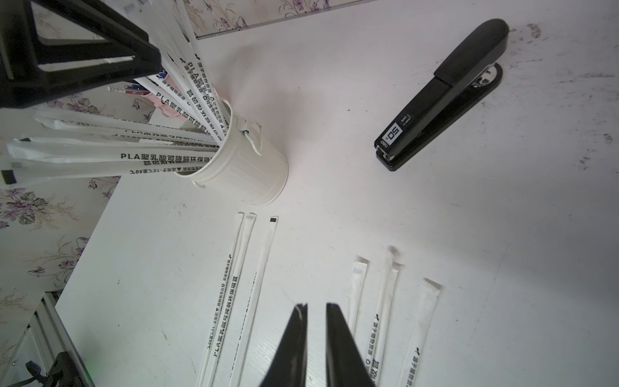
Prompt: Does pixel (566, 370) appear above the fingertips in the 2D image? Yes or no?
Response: no

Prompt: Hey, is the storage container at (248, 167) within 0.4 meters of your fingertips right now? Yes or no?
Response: yes

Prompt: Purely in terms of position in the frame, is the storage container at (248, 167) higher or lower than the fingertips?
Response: higher

